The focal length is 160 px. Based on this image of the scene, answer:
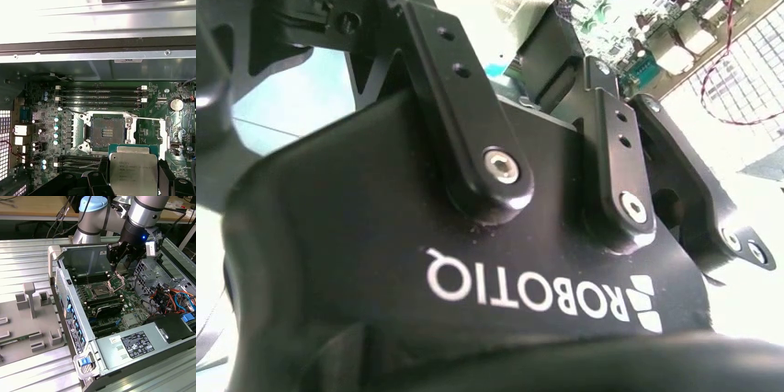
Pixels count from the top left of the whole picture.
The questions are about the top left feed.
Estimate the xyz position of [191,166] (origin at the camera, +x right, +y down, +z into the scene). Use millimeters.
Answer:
(140, 103, 241)

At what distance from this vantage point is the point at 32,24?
0.320 m

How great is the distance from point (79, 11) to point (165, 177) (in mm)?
307

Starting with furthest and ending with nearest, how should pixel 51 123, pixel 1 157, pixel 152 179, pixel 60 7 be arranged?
pixel 60 7
pixel 51 123
pixel 1 157
pixel 152 179

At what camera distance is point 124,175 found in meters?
0.139

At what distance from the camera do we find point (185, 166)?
24.7 centimetres

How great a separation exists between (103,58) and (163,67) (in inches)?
3.45

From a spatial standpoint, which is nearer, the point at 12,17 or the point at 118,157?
the point at 118,157

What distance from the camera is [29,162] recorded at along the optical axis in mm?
280

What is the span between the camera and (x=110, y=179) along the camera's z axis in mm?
141

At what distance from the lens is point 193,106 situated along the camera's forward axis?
253 mm

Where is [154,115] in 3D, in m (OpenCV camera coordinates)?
(0.091, 0.028, 0.260)

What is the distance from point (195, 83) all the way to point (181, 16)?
0.396 ft

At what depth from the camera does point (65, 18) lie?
0.312 m

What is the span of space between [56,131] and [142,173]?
181 millimetres

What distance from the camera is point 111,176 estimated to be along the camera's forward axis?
0.141 metres

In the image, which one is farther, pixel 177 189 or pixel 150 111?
pixel 150 111
